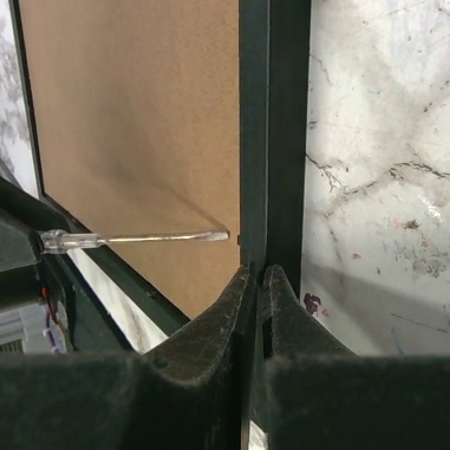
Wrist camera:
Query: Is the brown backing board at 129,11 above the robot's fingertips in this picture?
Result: yes
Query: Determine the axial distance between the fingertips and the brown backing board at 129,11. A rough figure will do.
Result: ~0.12 m
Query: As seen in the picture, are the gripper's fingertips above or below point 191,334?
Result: above
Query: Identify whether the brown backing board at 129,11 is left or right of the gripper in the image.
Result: left
